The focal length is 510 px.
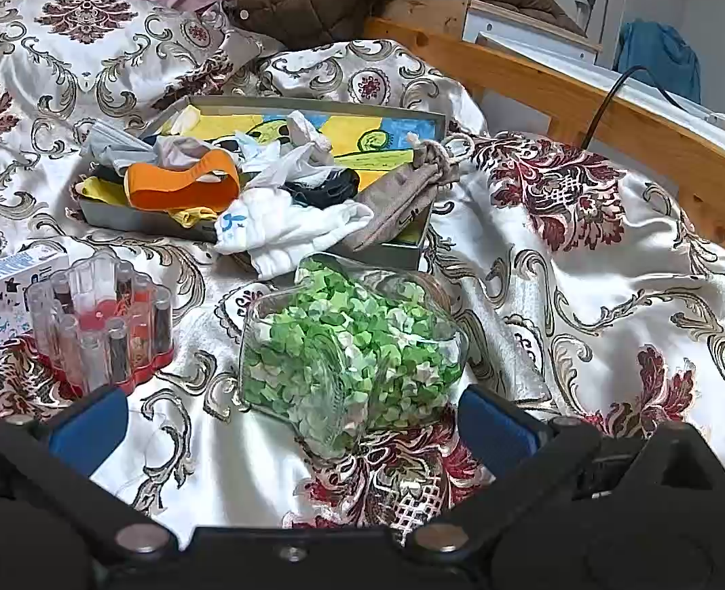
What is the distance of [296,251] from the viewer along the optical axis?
0.416 m

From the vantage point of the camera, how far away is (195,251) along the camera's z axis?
1.364 ft

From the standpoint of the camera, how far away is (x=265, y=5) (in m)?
0.836

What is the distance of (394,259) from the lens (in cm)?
44.2

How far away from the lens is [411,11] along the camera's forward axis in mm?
851
